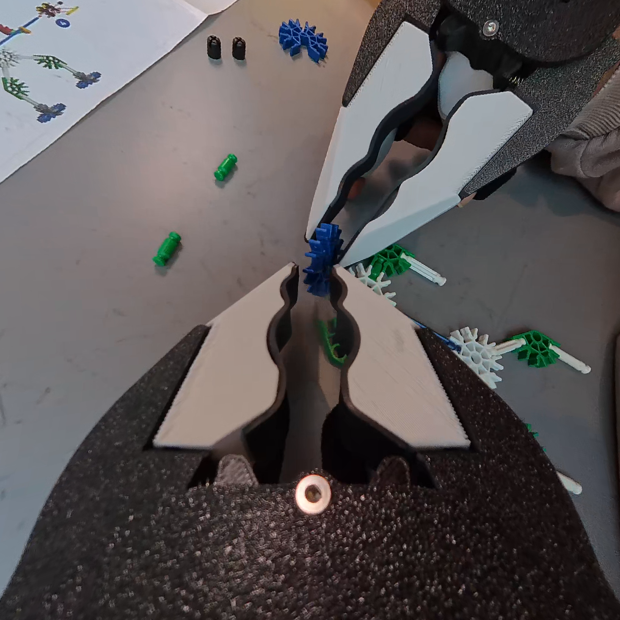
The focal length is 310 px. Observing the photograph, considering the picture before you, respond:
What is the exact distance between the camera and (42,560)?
0.05m

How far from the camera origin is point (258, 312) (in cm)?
10.3

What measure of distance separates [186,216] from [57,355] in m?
0.09

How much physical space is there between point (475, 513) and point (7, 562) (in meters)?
0.15

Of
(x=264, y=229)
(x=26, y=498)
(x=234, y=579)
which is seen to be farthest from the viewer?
(x=264, y=229)

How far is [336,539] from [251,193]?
0.564 ft

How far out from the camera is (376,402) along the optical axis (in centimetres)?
7.3

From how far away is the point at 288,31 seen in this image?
0.737 ft

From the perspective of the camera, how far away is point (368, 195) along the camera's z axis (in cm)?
20.3

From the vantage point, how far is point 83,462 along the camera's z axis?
0.206 feet

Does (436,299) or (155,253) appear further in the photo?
(436,299)

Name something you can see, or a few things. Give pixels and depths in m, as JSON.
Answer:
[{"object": "grey table", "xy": [73, 251], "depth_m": 0.145}, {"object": "white instruction sheet", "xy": [53, 15], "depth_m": 0.181}, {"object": "blue connector", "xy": [319, 263], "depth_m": 0.146}]

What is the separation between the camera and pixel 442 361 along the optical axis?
0.274ft

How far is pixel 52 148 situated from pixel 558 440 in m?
0.32

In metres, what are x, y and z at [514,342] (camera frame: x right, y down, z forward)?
(0.128, 0.020, 0.188)

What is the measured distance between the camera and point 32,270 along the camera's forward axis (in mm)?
138

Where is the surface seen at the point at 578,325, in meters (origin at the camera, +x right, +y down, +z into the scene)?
(0.195, 0.011, 0.215)
